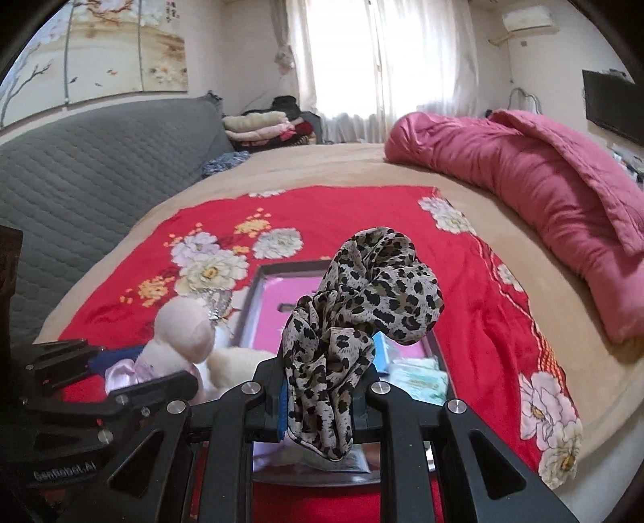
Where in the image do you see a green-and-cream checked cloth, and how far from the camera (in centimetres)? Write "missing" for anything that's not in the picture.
missing
